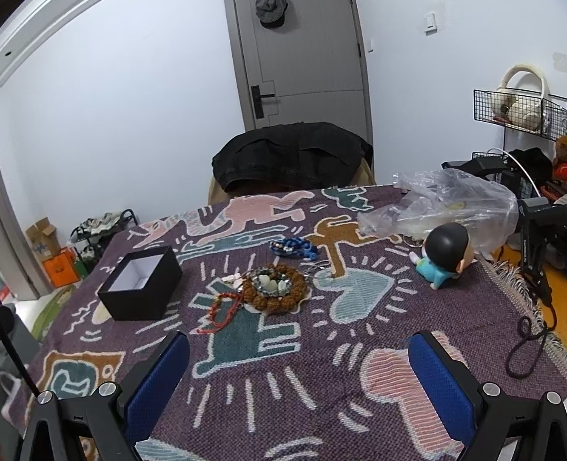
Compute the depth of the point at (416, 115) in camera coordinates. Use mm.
1115 mm
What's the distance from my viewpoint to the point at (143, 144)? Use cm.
166.4 cm
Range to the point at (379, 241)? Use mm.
428 mm
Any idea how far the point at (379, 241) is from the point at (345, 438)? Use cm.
32.5 cm
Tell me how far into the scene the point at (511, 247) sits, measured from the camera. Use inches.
13.1 in
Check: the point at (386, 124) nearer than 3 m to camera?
yep
